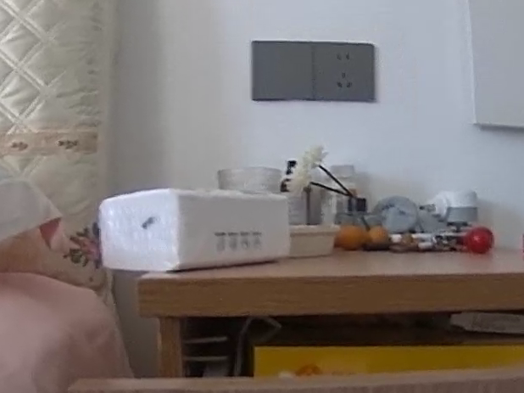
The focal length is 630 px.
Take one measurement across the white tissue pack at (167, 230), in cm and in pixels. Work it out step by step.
True size ≈ 15.6 cm
Opposite edges: (100, 230), (288, 230)
Size in pixels = 288 − 100 = 188 px
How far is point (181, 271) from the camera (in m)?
0.437
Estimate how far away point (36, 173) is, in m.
0.666
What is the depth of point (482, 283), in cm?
40.9
